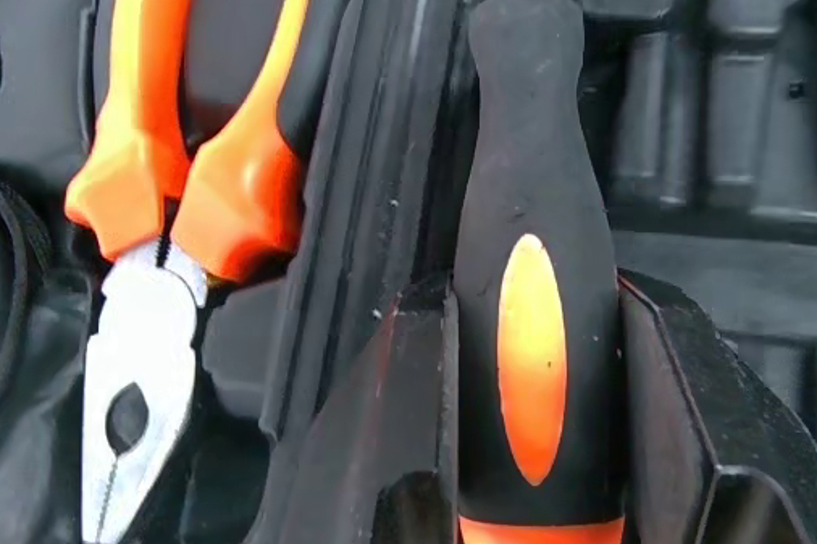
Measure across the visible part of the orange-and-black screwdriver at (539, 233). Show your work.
Real size ≈ 1.9 cm
Edges: (459, 236), (609, 232)
Size in the image = √((609 - 459)² + (236 - 232)²) = 150 px
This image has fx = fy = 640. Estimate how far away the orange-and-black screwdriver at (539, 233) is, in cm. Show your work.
Depth = focal length · real size / size in the image = 640 · 1.9 / 150 = 8.1 cm
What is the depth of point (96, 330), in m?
0.114
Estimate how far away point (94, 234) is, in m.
0.121
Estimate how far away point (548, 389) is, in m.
0.074
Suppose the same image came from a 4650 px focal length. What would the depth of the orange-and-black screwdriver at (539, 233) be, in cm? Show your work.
Depth = focal length · real size / size in the image = 4650 · 1.9 / 150 = 58.9 cm
